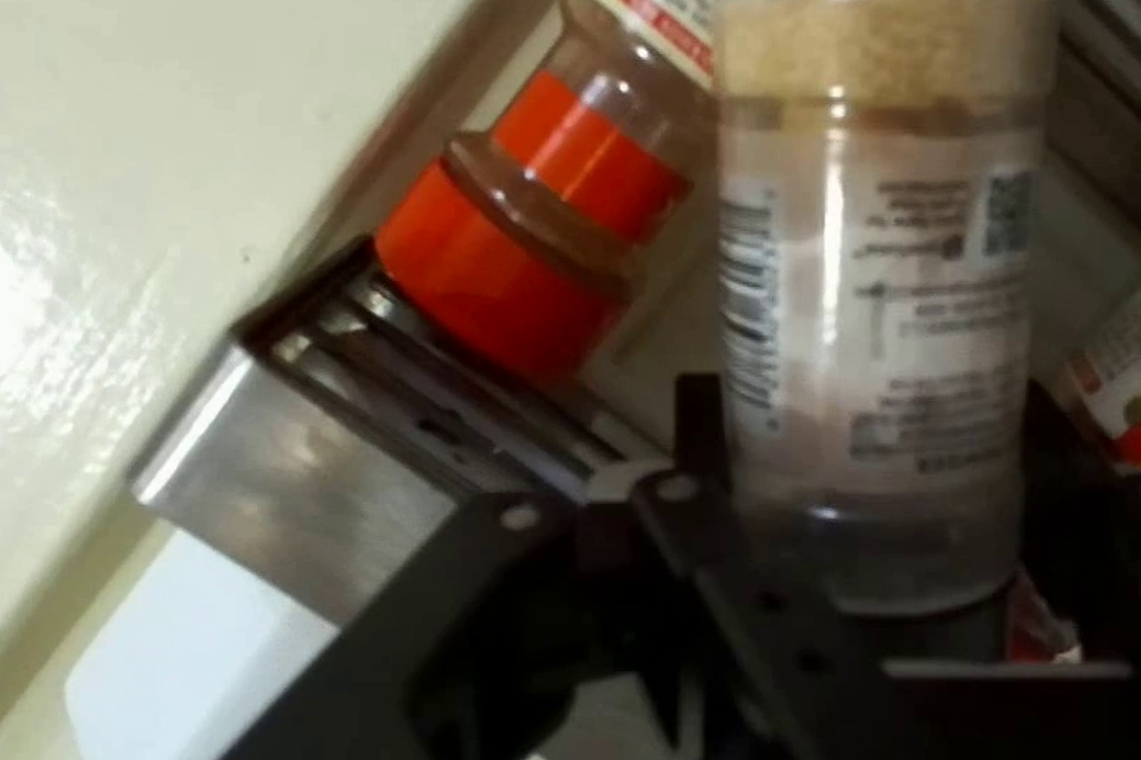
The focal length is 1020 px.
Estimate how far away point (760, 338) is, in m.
0.13
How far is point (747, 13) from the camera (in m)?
0.12
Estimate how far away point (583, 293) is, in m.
0.17
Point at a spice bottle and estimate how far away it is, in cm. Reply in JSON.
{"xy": [884, 70], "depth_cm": 11.7}
